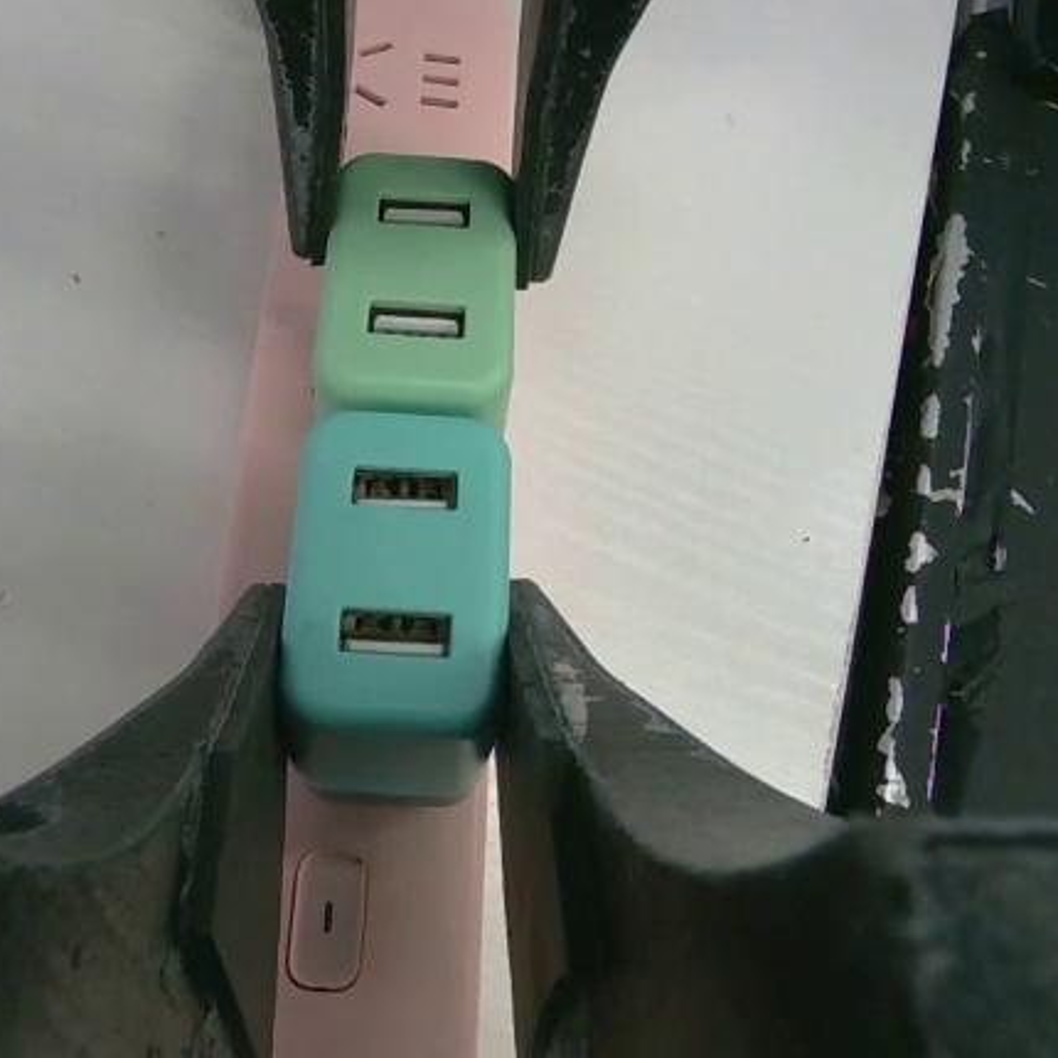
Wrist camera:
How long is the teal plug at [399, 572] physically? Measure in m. It measures roughly 0.048 metres.
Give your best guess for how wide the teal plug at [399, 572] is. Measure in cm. Just about 2.5 centimetres.
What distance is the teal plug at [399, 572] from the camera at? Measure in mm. Maybe 120 millimetres.
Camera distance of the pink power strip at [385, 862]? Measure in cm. Somewhere near 14.9 centimetres.
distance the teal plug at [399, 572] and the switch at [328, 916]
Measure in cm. Roughly 5.6 centimetres.
